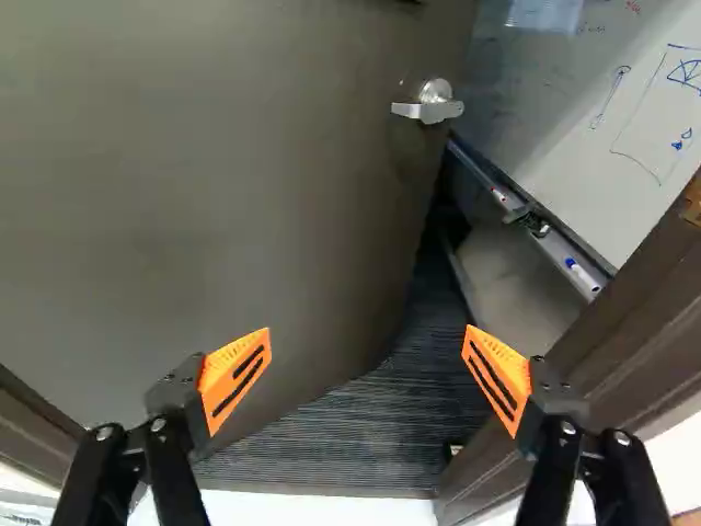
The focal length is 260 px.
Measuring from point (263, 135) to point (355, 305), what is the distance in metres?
0.556

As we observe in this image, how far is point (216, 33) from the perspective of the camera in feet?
1.154

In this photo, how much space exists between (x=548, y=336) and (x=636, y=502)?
110.7cm

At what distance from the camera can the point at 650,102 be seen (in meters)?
0.564

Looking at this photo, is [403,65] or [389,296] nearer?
[403,65]

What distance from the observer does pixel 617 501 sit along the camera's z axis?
85 mm

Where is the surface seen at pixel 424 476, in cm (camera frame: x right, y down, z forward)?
(21.9, 69.5, 89.0)

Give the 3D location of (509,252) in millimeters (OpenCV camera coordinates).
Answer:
(740, -101, 1295)

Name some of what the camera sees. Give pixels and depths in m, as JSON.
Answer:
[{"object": "whiteboard", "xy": [613, 122], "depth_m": 0.655}, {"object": "handle", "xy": [429, 106], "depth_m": 0.507}, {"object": "door", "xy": [220, 164], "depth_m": 0.445}]

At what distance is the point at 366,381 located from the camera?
112.4cm

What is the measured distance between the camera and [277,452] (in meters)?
0.917

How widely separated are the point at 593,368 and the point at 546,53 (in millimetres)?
1143

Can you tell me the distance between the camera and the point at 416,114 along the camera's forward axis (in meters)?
0.508

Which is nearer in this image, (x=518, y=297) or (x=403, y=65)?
(x=403, y=65)

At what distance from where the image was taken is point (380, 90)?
507 mm

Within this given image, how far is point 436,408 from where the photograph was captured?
3.485 ft

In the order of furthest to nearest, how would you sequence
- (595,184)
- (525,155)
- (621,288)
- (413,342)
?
(413,342) → (525,155) → (595,184) → (621,288)

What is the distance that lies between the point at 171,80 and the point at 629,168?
943 millimetres
